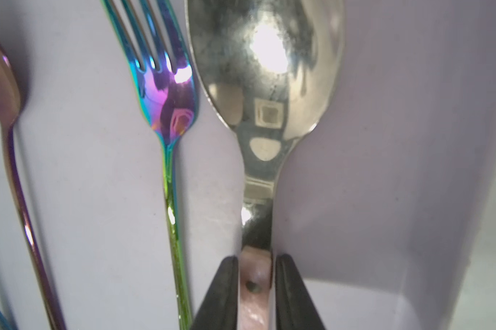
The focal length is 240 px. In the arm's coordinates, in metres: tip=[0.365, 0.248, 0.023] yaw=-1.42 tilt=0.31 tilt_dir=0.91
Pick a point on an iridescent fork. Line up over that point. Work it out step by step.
Iridescent fork: pixel (159, 66)
Going straight down, the gripper lands at: (260, 269)
Offset right in the image ≈ -0.036 m
Offset up in the image ≈ 0.071 m
Image right, in the arm's axes = (cos(yaw), sin(yaw)) = (cos(-1.42), sin(-1.42)) = (0.150, -0.989)
Image up, in the arm's axes = (-sin(yaw), cos(yaw)) = (0.989, 0.150)
Move = offset right × image right + offset up × image up = -0.036 × (0.150, -0.989) + 0.071 × (0.989, 0.150) = (0.065, 0.046) m
Target = tip + move = (0.365, 0.248) + (0.065, 0.046) = (0.430, 0.294) m
Length of the move = √(0.065² + 0.046²) = 0.080 m
Lined up before moving (within 0.02 m)? 0.080 ≥ 0.02, so no
